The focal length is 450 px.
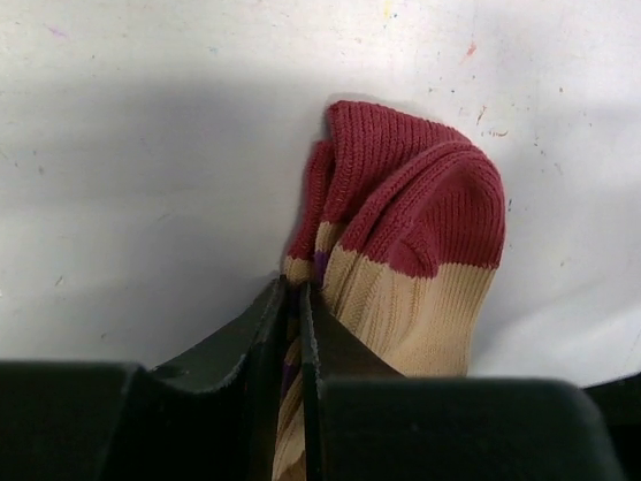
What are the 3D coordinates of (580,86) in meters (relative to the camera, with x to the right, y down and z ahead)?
(0.135, -0.080, 0.233)

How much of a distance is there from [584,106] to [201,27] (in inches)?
8.34

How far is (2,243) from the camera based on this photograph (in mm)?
103

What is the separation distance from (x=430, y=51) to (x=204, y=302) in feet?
0.40

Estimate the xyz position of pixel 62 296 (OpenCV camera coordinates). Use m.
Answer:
(-0.067, 0.014, 0.114)

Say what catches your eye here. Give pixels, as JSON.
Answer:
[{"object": "socks", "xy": [416, 221]}]

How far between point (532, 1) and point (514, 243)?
0.11 metres

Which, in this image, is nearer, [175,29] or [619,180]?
[175,29]

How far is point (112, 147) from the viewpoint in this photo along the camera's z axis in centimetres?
11.2

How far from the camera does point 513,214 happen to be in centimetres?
22.6

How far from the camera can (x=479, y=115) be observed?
19.2cm

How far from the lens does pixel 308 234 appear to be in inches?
5.75

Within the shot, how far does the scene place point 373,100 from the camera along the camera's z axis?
157 millimetres

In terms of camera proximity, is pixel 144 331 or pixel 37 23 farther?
pixel 144 331

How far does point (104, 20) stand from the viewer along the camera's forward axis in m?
0.10

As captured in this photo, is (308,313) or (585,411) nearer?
(585,411)

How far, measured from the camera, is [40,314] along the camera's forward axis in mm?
112

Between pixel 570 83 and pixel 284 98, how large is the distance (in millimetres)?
168
